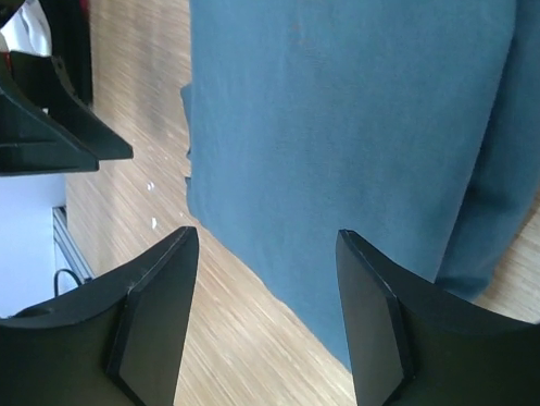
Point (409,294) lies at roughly 87 mm from the camera.
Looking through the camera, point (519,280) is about 187 mm away.
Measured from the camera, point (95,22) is 518 mm away.
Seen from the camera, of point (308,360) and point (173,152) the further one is point (173,152).
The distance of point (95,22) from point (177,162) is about 247 mm.
